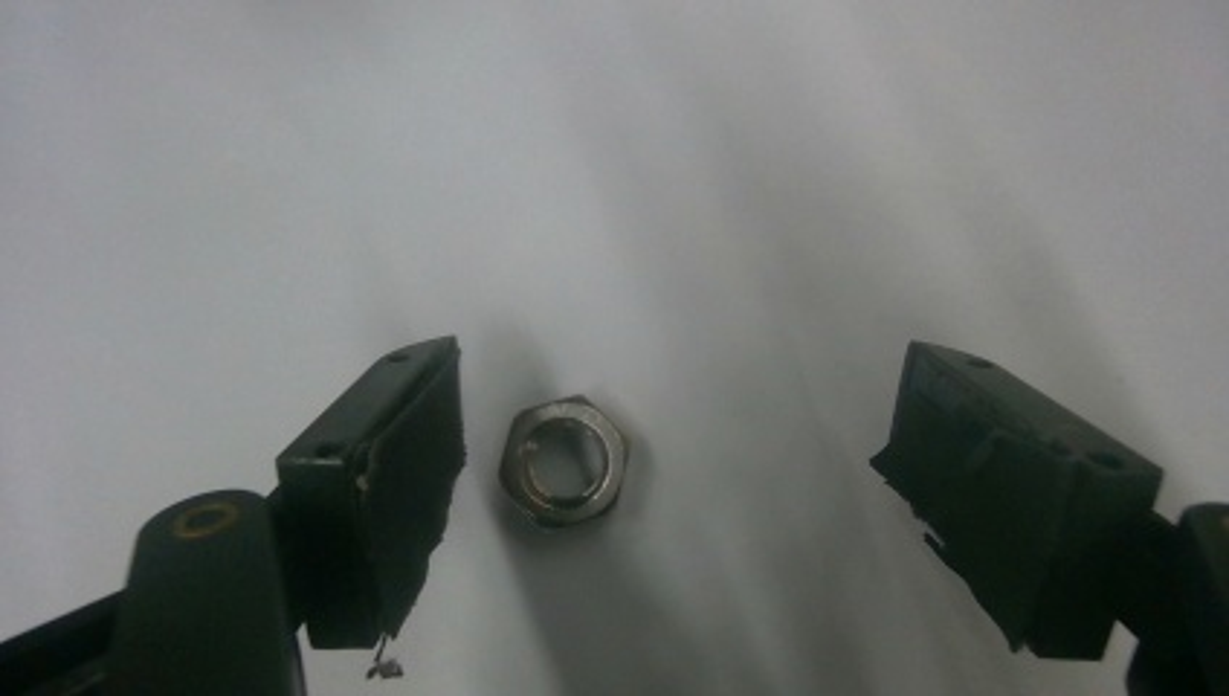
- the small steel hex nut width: 2.2 centimetres
